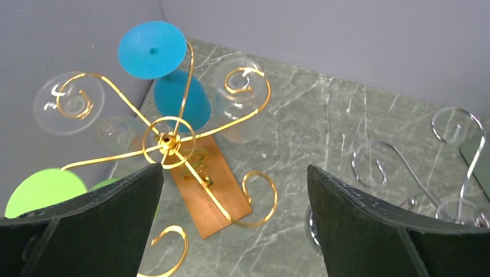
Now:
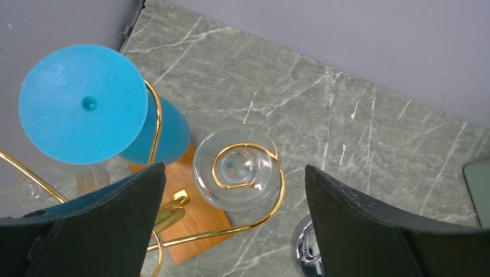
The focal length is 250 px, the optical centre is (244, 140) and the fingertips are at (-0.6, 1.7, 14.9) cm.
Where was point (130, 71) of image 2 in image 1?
[176, 34]
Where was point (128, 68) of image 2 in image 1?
[175, 32]
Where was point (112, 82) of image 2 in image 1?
[167, 39]
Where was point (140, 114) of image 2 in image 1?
[181, 55]
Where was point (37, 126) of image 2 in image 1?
[126, 62]
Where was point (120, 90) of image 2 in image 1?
[170, 44]
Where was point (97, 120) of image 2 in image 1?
[157, 58]
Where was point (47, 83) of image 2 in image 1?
[132, 42]
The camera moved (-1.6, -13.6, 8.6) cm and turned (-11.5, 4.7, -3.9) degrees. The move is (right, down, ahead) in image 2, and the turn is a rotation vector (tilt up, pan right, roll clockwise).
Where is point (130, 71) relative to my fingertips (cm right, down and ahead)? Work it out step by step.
Same point in image 1: (176, 34)
Lens distortion: small
Without the rotation = (176, 34) rotated by (11.5, -4.7, 3.9) degrees = (154, -42)
Shift in y = -42 - 71 = -113 px
Pixels from centre = -42 - 140 = -182 px
Depth = (focal length * move down - pixels from centre * move ahead) / shift = (250 * (-13.6) - (-182) * 8.6) / (-113) = (-3400 - (-1565.2)) / (-113) = -1834.8 / (-113) = 16.2 cm
Right of the camera = (x - centre x) * depth / focal length = (130 - 244) * 16.2 / 250 = -7.4 cm
Down from the camera = (y - centre y) * depth / focal length = (71 - 140) * 16.2 / 250 = -4.5 cm
From the fingertips = (right, down, depth) - fingertips = (-7.4, -4.5, 16.2) - (-0.6, 1.7, 14.9) = (-6.8, -6.2, 1.3) cm
If I closed now, would that point be between the fingertips? no
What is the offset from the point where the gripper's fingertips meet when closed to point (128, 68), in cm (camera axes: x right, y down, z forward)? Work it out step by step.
Same point in image 1: (175, 32)
Lens distortion: small
Without the rotation = (175, 32) rotated by (11.5, -4.7, 3.9) degrees = (153, -45)
Shift in y = -45 - 68 = -113 px
Pixels from centre = -45 - 140 = -185 px
Depth = (focal length * move down - pixels from centre * move ahead) / shift = (250 * (-13.6) - (-185) * 8.6) / (-113) = (-3400 - (-1591)) / (-113) = -1809 / (-113) = 16.0 cm
Right of the camera = (x - centre x) * depth / focal length = (128 - 244) * 16.0 / 250 = -7.4 cm
Down from the camera = (y - centre y) * depth / focal length = (68 - 140) * 16.0 / 250 = -4.6 cm
From the fingertips = (right, down, depth) - fingertips = (-7.4, -4.6, 16.0) - (-0.6, 1.7, 14.9) = (-6.8, -6.3, 1.1) cm
If I closed now, would that point be between the fingertips? no
